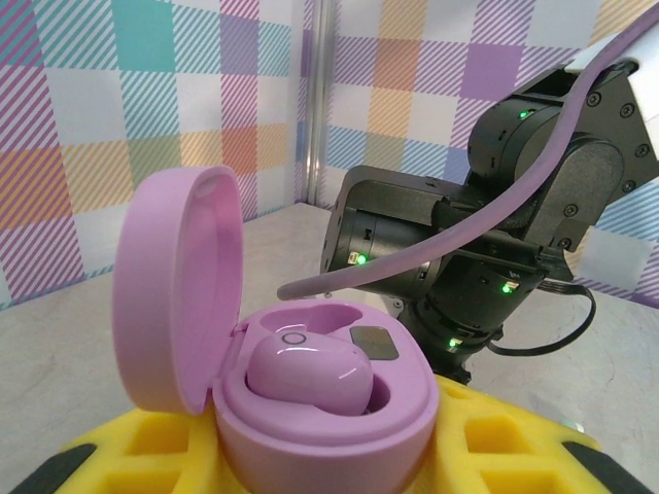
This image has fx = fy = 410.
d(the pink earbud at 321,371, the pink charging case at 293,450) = 12 millimeters
